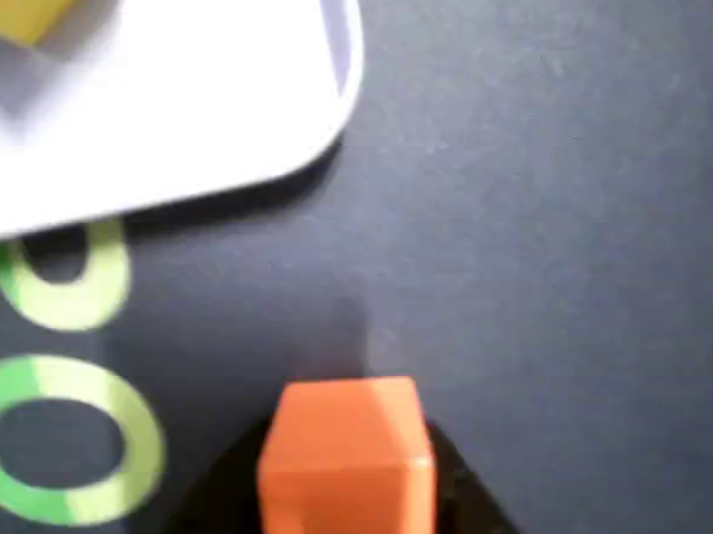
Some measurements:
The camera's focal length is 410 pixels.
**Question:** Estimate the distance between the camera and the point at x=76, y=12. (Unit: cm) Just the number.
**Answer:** 7.0

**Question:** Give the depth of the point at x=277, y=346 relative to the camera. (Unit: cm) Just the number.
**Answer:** 8.7

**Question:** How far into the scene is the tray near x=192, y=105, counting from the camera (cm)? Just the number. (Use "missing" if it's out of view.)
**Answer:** 7.5

